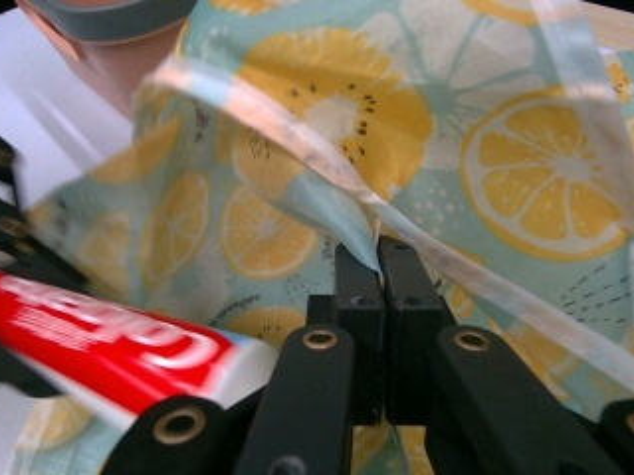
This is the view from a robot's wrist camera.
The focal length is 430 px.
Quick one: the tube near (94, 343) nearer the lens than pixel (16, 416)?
Yes.

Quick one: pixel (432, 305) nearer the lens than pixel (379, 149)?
Yes.

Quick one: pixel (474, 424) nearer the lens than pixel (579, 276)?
Yes.

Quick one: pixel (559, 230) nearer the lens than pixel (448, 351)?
No.

